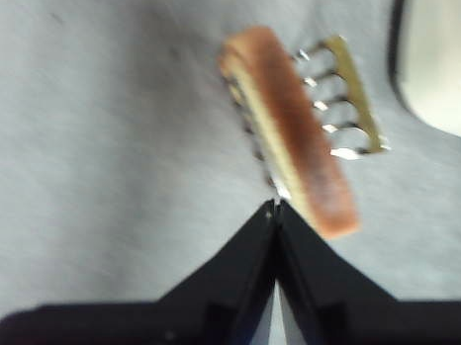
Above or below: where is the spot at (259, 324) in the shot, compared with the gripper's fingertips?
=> below
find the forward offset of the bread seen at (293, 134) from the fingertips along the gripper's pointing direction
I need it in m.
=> 0.084 m
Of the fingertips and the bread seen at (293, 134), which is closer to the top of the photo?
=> the bread seen at (293, 134)
